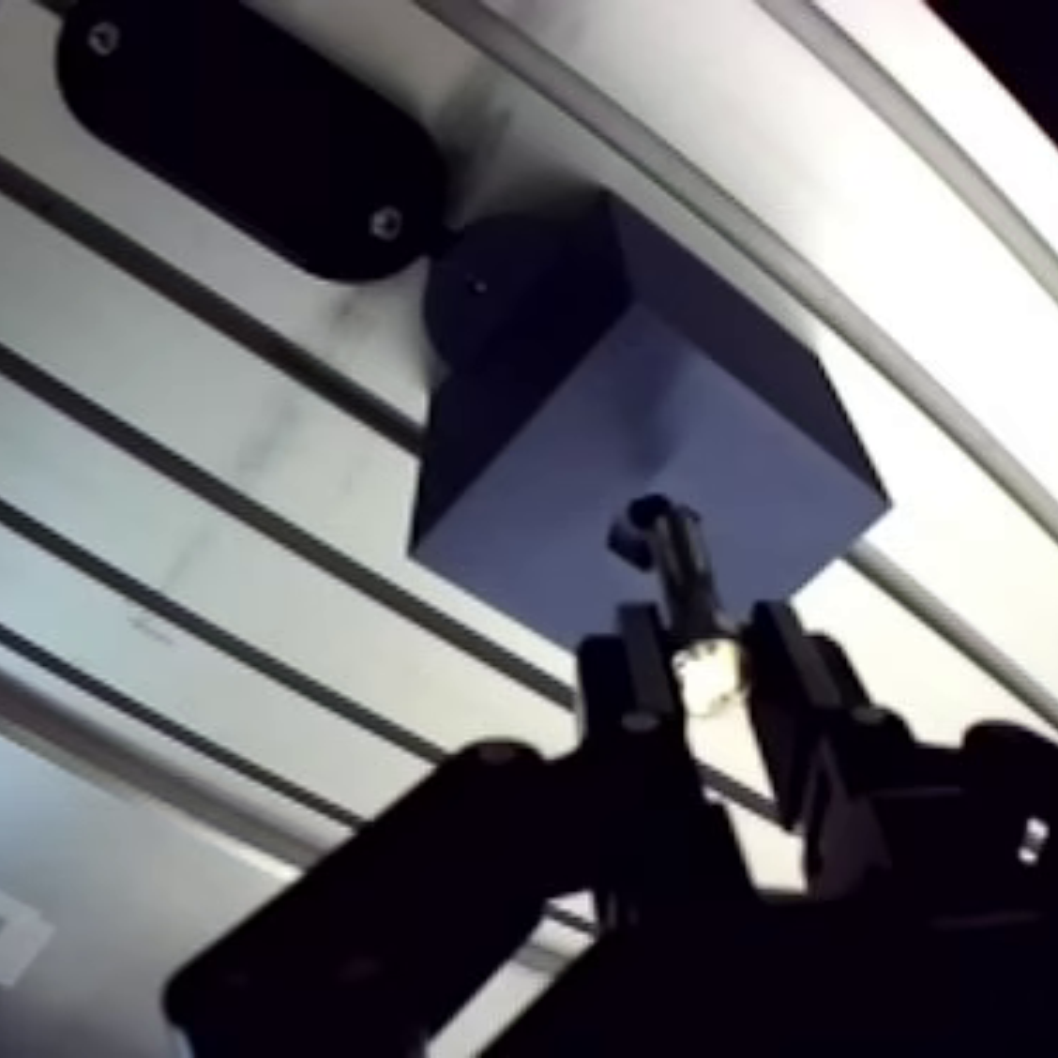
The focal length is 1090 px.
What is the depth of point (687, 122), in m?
0.241
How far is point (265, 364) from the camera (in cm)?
28.0
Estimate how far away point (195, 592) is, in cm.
32.6
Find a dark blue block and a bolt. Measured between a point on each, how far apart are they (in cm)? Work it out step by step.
Dark blue block: pixel (628, 392), depth ≈ 20.5 cm
Bolt: pixel (105, 49), depth ≈ 21.6 cm
Gap in the image plane ≈ 14.3 cm
Depth gap = 21.6 − 20.5 = 1.1 cm
Total distance = √(gap in the image plane² + depth gap²) = √(14.3² + 1.1²) = 14.3 cm
